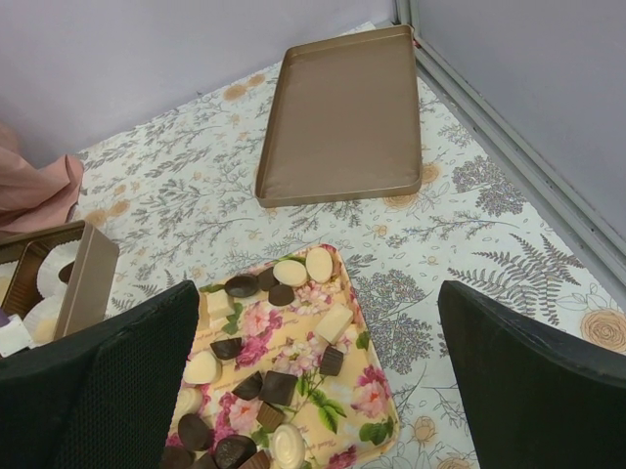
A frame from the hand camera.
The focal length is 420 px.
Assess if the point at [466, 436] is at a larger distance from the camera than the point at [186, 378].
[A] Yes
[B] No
[B]
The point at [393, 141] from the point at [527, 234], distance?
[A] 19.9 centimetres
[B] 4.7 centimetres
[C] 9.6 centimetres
[A]
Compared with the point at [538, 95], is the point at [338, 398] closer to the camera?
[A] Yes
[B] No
[A]
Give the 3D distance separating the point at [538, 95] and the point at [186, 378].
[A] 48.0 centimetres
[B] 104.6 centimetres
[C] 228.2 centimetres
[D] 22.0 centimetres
[A]
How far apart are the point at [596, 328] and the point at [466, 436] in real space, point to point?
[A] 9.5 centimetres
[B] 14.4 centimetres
[B]
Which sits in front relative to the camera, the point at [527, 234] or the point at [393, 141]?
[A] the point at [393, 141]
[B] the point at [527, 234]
[B]
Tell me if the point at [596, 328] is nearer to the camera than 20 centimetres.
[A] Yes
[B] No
[B]
